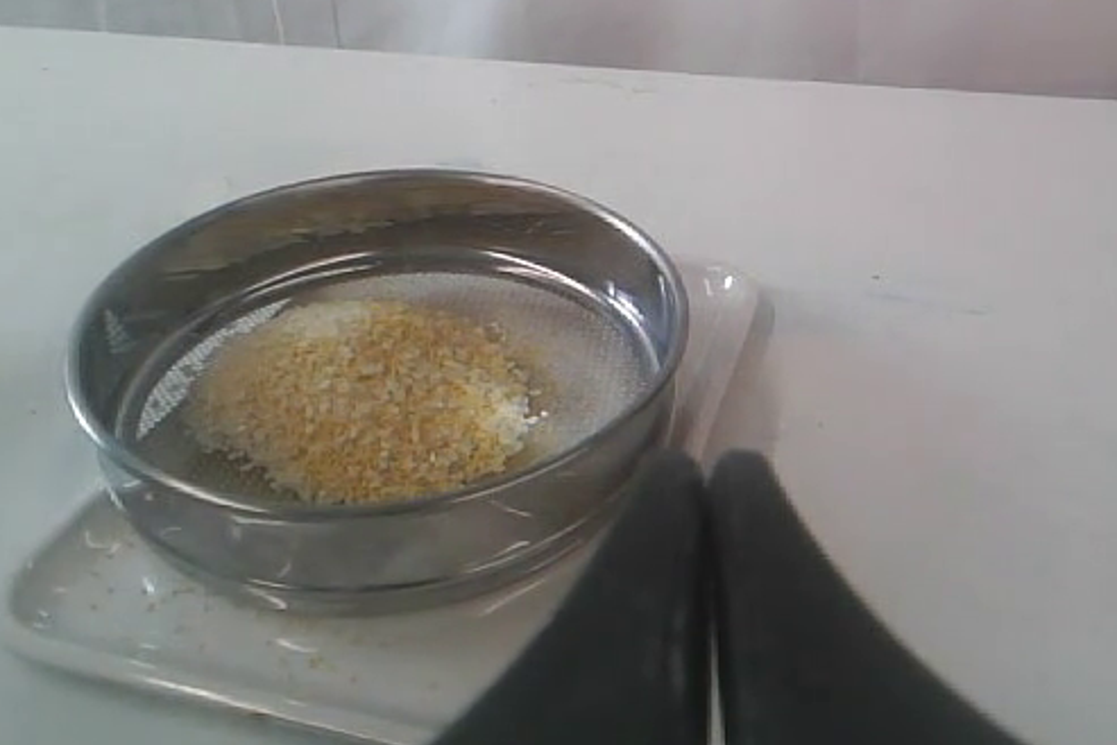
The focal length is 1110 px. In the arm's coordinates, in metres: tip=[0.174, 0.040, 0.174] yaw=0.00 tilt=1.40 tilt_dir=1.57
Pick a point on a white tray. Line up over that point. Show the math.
White tray: pixel (91, 605)
Going straight down, the gripper lands: below the picture
Error right in the picture ≈ -0.175 m
Error up in the picture ≈ 0.152 m
Picture right, in the arm's axes = (cos(yaw), sin(yaw)) = (cos(0.00), sin(0.00)) = (1.000, 0.000)
Picture up, in the arm's axes = (-sin(yaw), cos(yaw)) = (0.000, 1.000)
Move = error right × picture right + error up × picture up = -0.175 × (1.000, 0.000) + 0.152 × (0.000, 1.000) = (-0.175, 0.152) m
Goal = tip + move = (0.174, 0.040) + (-0.175, 0.152) = (-0.001, 0.192) m
Length of the move = √((-0.175)² + 0.152²) = 0.232 m
Lined up before the move (within 0.02 m)? 0.232 ≥ 0.02, so no
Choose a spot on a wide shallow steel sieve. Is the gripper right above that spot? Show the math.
Wide shallow steel sieve: pixel (524, 259)
Going straight down, the gripper lands: below the picture
Error right in the picture ≈ -0.064 m
Error up in the picture ≈ 0.316 m
Picture right, in the arm's axes = (cos(yaw), sin(yaw)) = (cos(0.00), sin(0.00)) = (1.000, 0.000)
Picture up, in the arm's axes = (-sin(yaw), cos(yaw)) = (0.000, 1.000)
Move = error right × picture right + error up × picture up = -0.064 × (1.000, 0.000) + 0.316 × (0.000, 1.000) = (-0.064, 0.316) m
Goal = tip + move = (0.174, 0.040) + (-0.064, 0.316) = (0.110, 0.356) m
Length of the move = √((-0.064)² + 0.316²) = 0.322 m
Lined up (within 0.02 m)? 0.322 ≥ 0.02, so no
